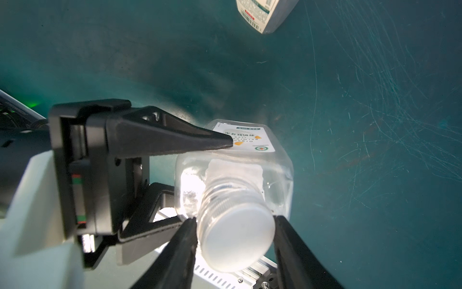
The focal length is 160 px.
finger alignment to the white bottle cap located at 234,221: right 0.001 m, up 0.018 m
